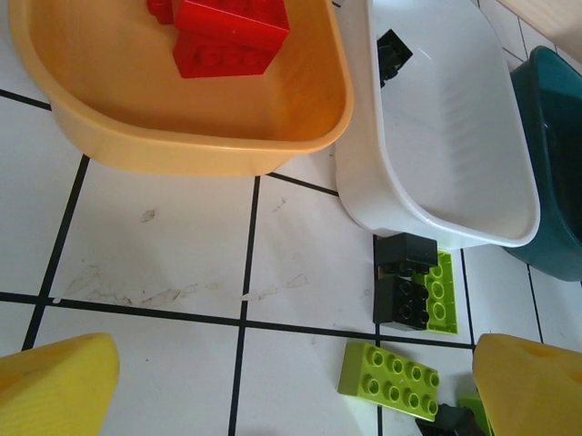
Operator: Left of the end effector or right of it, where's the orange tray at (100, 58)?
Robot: The answer is left.
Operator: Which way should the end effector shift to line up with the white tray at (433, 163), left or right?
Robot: I'm going with right.
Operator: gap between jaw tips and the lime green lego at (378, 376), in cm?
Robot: That's about 14.6 centimeters.
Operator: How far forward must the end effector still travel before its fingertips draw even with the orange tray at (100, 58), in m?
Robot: 0.161 meters in the pointing direction.
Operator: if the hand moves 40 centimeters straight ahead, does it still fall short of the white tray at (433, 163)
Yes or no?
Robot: No
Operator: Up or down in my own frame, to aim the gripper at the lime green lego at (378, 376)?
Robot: It's down.
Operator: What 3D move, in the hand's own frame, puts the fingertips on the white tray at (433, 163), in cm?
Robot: Move 13.0 centimeters right, 2.9 centimeters down and 25.3 centimeters forward.
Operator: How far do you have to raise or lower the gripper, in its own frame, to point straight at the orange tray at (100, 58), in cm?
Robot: Go 6.4 centimeters up.
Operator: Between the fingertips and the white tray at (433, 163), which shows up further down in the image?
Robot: In the image, the fingertips appear further down.
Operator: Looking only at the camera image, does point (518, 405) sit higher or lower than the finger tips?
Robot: Point (518, 405) is lower in the camera image.
